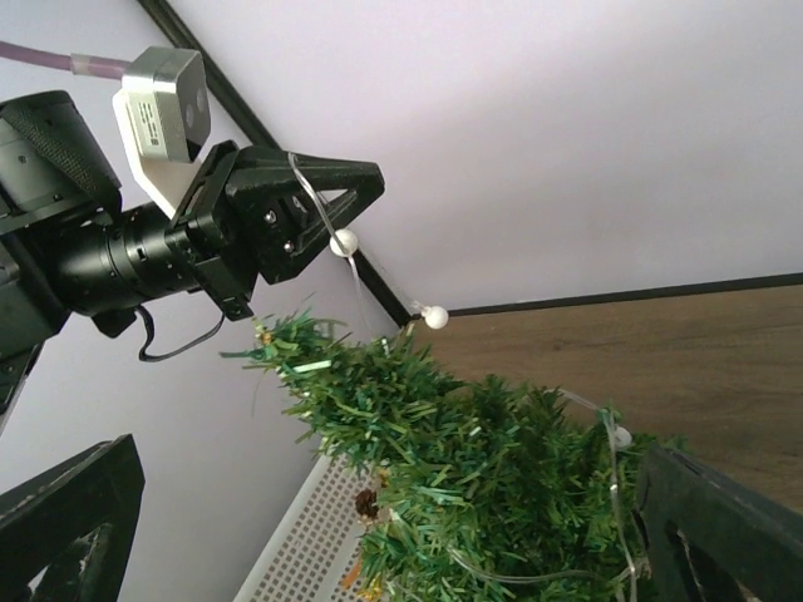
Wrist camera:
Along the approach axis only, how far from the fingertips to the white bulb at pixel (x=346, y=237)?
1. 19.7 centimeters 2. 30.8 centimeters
1
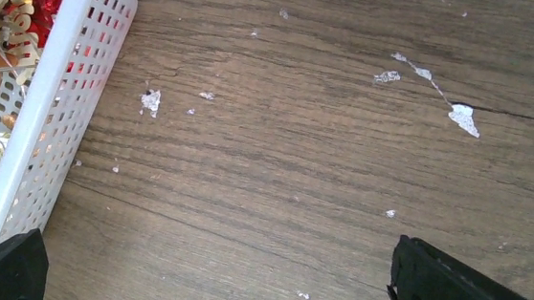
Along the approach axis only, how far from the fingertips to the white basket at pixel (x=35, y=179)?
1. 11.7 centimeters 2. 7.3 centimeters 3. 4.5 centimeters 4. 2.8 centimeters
1
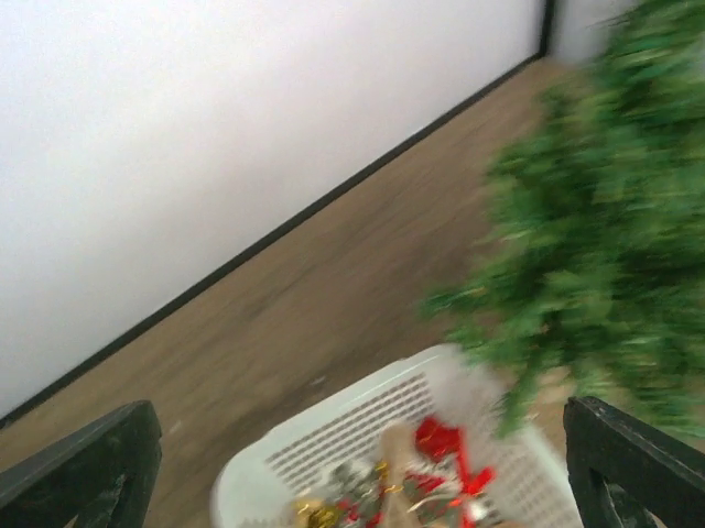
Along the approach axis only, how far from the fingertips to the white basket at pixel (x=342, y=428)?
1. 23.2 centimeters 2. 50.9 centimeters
1
